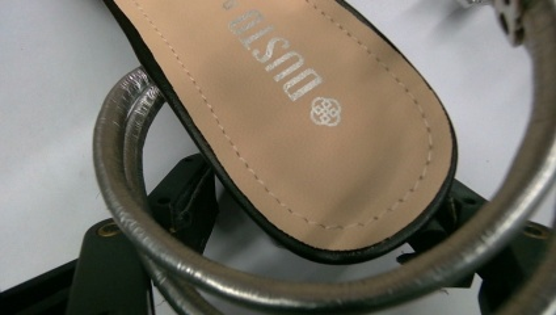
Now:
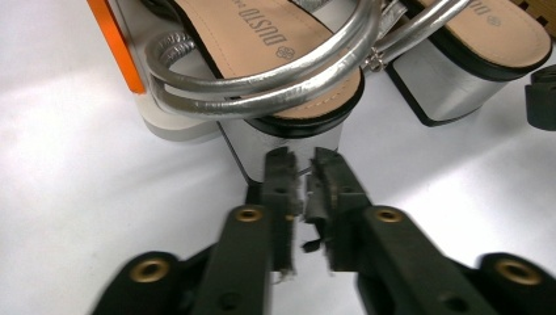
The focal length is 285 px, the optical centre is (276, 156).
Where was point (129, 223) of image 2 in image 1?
[26, 48]
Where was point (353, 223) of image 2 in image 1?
on the gripper
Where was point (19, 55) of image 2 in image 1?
out of view
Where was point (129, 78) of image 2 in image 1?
out of view
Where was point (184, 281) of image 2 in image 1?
on the gripper
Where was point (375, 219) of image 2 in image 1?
on the gripper
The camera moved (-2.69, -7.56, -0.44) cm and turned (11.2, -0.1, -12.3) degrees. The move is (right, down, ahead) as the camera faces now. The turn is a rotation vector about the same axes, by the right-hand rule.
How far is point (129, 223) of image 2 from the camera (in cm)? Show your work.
In image 1: (26, 48)
Lens distortion: small
With the camera's turn undone = (26, 48) rotated by (-11.2, 0.1, 12.3) degrees = (65, 62)
Shift in y = 62 − 223 = -161 px
Pixels from centre = 62 − 156 = -94 px
Depth = (focal length × move down − pixels from centre × move ahead) ÷ shift = (285 × (-7.56) − (-94) × (-0.44)) ÷ (-161) = (-2154.6 − 41.36) ÷ (-161) = -2195.96 ÷ (-161) = 13.6 cm
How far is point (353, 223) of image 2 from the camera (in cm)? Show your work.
In image 1: it moves with the camera, so can't triangulate
Depth ≈ 7.6 cm
